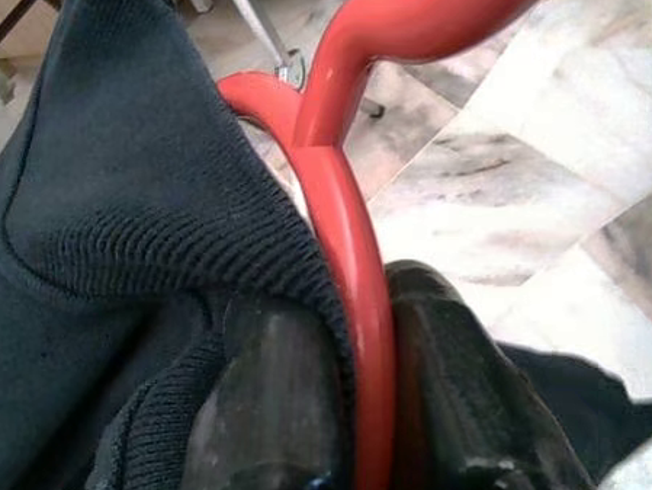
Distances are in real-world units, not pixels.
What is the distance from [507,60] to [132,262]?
3.968ft

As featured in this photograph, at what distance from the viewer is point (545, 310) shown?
0.87 metres

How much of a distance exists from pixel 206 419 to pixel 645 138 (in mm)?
1073

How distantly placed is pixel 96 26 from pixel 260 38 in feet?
2.42

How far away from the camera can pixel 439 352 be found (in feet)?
0.21

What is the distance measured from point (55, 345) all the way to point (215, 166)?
0.05 m

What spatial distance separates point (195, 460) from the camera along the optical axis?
0.06 metres

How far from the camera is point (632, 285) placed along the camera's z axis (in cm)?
85.6

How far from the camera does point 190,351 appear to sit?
0.09m

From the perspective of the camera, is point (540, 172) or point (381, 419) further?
point (540, 172)

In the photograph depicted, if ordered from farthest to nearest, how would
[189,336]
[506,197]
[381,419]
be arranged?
[506,197] > [189,336] > [381,419]

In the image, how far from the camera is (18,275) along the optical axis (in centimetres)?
10.3

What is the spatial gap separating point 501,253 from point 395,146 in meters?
0.32

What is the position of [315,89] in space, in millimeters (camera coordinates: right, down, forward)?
(-1, -20, 74)

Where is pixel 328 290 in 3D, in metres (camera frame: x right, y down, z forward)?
(0.000, 0.005, 0.069)

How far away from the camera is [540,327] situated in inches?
33.73

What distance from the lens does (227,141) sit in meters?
0.08

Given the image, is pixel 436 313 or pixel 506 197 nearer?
pixel 436 313

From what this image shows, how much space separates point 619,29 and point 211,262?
4.111 feet

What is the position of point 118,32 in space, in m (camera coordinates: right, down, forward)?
(-0.041, -0.042, 0.112)

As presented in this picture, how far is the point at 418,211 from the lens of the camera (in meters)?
1.03

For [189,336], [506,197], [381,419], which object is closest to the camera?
[381,419]

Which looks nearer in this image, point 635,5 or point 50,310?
point 50,310
